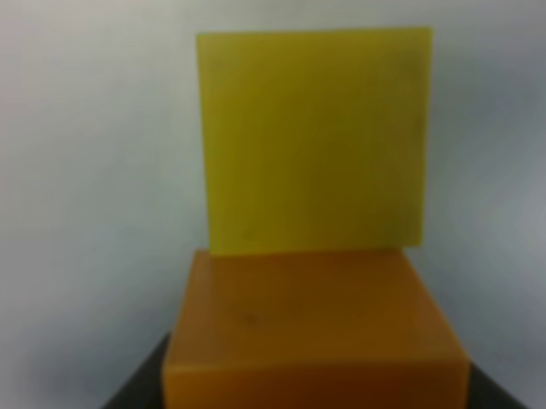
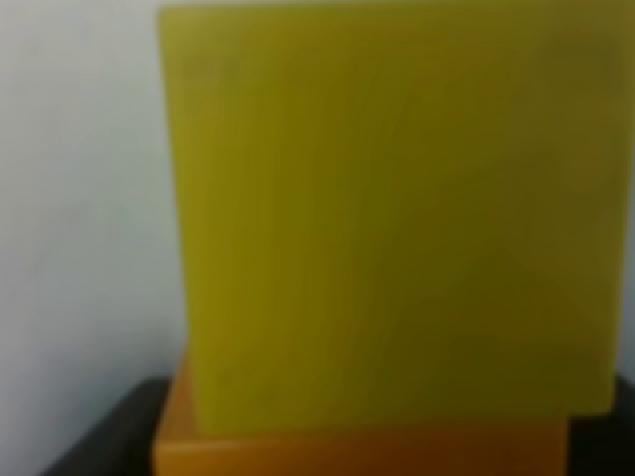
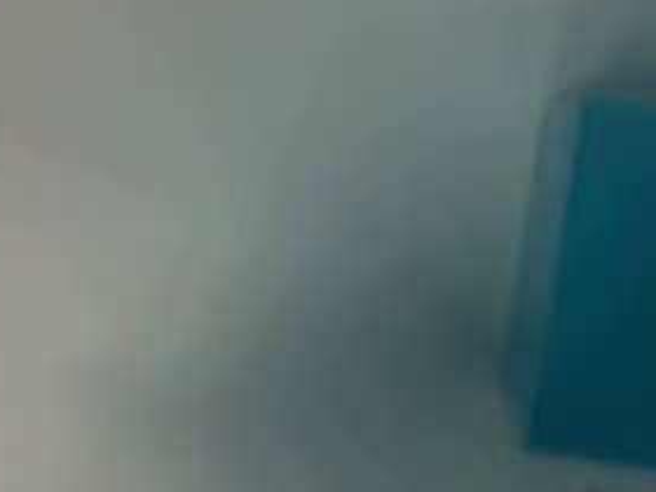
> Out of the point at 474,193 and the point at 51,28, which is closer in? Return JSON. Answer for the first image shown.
{"result": "point at 51,28"}
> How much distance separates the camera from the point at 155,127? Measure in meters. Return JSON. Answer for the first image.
{"result_m": 0.144}
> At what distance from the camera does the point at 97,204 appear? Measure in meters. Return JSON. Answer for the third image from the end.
{"result_m": 0.149}
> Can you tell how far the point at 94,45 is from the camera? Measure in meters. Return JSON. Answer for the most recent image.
{"result_m": 0.198}
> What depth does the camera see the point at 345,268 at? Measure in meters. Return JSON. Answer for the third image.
{"result_m": 0.199}
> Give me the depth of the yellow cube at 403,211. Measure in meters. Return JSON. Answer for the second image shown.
{"result_m": 0.080}
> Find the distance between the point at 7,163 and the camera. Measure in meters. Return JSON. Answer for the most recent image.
{"result_m": 0.200}
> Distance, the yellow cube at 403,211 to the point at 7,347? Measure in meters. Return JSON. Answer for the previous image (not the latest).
{"result_m": 0.069}
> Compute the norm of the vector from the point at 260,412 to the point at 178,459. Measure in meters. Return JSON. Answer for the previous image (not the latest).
{"result_m": 0.011}
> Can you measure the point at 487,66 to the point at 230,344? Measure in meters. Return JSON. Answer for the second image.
{"result_m": 0.038}
